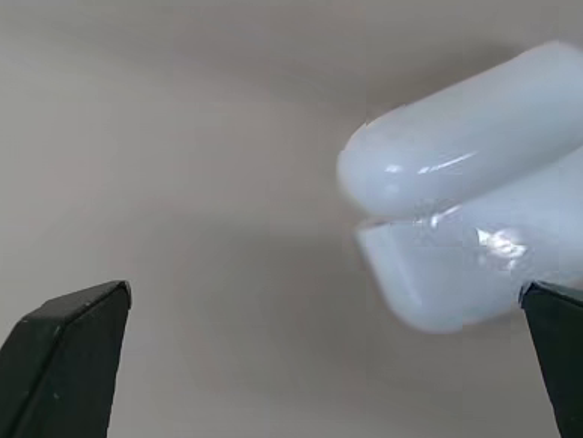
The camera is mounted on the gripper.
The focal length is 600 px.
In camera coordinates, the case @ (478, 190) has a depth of 0.103 metres.
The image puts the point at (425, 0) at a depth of 0.117 metres.
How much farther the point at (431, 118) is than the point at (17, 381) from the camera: 0.032 metres.
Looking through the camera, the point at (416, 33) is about 0.118 metres away.
